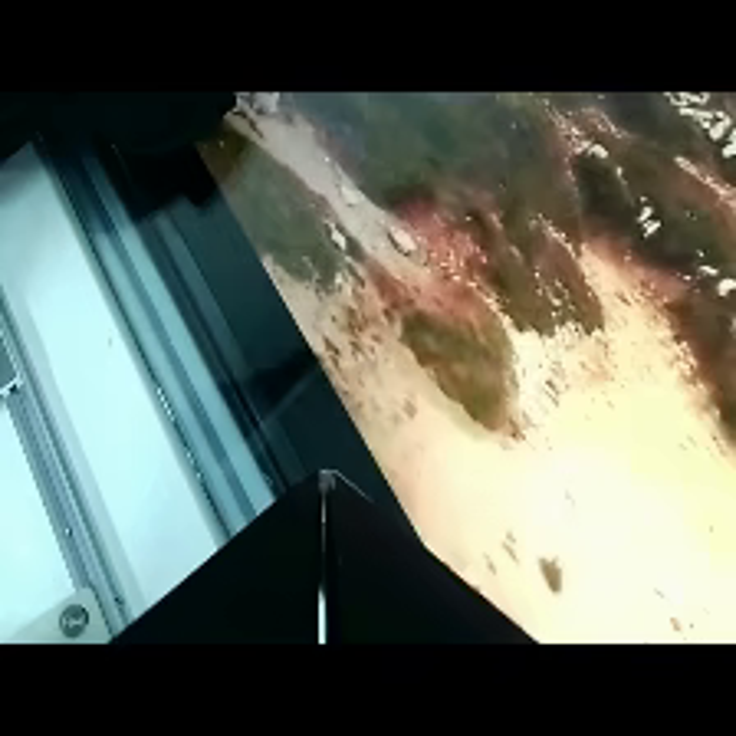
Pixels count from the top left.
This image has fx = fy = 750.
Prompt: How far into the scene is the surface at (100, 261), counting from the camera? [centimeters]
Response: I'd estimate 58.5 cm.

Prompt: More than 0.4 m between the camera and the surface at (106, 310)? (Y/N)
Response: Y

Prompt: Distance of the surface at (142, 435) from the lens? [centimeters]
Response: That's 53.1 cm.

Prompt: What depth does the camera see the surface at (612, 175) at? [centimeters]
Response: Approximately 42.2 cm.

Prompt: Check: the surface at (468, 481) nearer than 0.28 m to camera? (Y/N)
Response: N

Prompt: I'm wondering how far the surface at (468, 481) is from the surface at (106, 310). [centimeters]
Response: Just about 31.0 cm.

